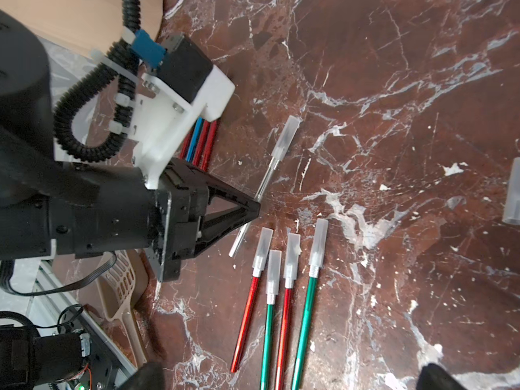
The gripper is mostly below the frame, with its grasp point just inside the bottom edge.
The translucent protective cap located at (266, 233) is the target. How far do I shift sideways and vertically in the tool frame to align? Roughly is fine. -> left: 2 cm, then down: 5 cm
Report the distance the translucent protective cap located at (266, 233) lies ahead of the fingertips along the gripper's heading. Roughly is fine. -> 18 cm
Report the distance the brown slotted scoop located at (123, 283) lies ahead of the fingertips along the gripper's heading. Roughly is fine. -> 27 cm
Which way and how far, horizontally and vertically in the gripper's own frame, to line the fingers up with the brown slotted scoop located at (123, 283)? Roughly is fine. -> left: 26 cm, then down: 18 cm
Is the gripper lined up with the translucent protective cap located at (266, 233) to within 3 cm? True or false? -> false
